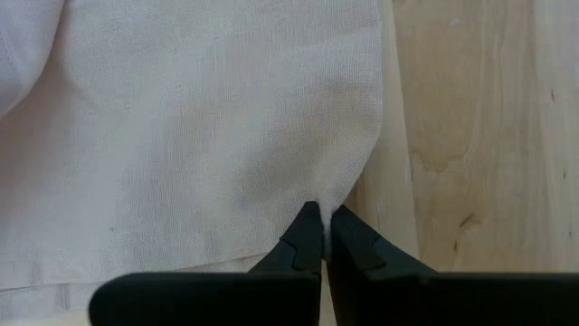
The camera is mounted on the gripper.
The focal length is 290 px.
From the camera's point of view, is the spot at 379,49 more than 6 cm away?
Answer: yes
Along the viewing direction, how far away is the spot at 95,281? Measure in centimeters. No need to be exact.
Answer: 12 cm
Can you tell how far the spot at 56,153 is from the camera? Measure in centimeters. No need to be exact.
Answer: 13 cm
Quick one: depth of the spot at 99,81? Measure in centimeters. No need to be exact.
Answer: 12 cm
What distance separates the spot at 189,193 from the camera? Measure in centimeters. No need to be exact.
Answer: 12 cm
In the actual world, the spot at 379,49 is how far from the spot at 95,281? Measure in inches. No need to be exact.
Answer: 6 in
